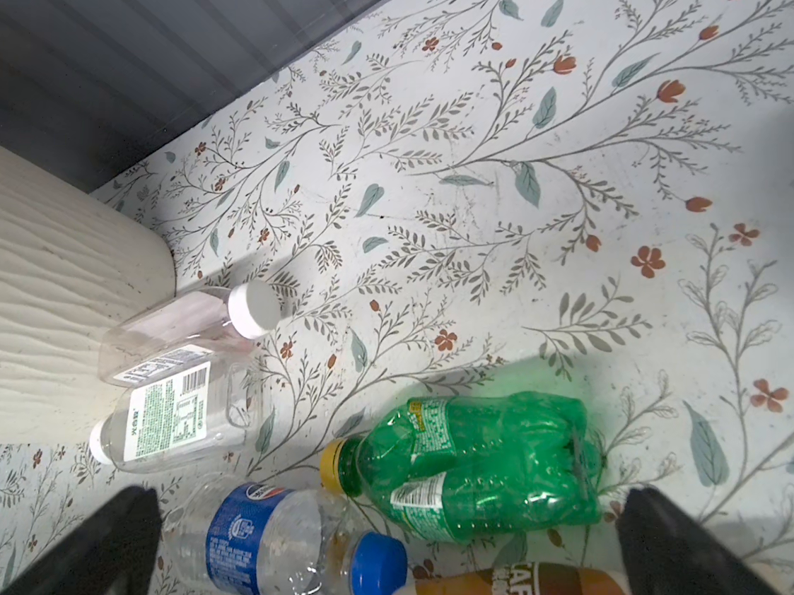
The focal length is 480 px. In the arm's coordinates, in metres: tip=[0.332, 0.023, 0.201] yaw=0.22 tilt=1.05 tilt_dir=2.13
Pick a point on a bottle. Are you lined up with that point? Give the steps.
Bottle: pixel (276, 545)
Going straight down, the gripper lands at: (562, 519)
Gap right in the image ≈ -0.152 m
Gap up in the image ≈ -0.013 m
Image right, in the arm's axes = (cos(yaw), sin(yaw)) = (cos(0.22), sin(0.22)) = (0.976, 0.218)
Image up, in the arm's axes = (-sin(yaw), cos(yaw)) = (-0.218, 0.976)
Move = gap right × image right + gap up × image up = -0.152 × (0.976, 0.218) + (-0.013) × (-0.218, 0.976) = (-0.146, -0.046) m
New position = tip + move = (0.332, 0.023) + (-0.146, -0.046) = (0.186, -0.023) m
Distance to move = √((-0.146)² + (-0.046)²) = 0.153 m
Lined up (within 0.02 m)? 0.153 ≥ 0.02, so no
